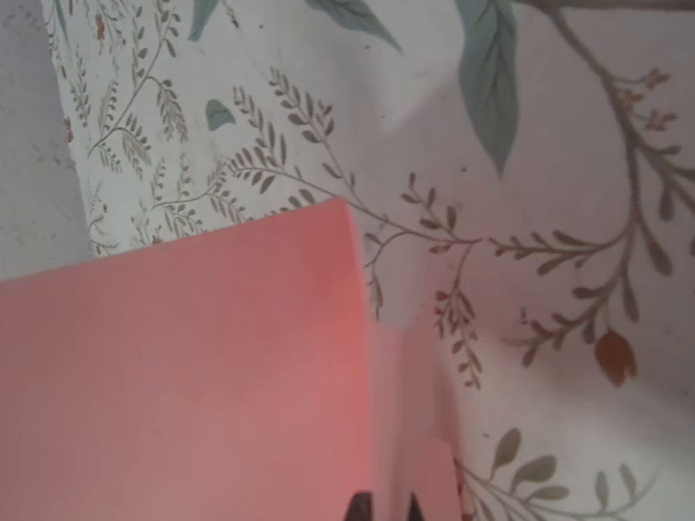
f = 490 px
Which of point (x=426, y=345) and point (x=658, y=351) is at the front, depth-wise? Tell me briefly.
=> Point (x=658, y=351), I think.
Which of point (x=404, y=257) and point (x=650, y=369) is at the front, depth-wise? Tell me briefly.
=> Point (x=650, y=369), I think.
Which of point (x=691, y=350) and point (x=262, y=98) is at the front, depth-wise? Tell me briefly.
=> Point (x=691, y=350), I think.
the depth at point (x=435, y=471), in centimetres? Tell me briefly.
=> About 13.8 cm from the camera.
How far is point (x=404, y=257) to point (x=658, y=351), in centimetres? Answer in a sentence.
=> I get 6.6 cm.
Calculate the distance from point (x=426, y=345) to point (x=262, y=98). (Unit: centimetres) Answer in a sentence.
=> My estimate is 9.6 cm.
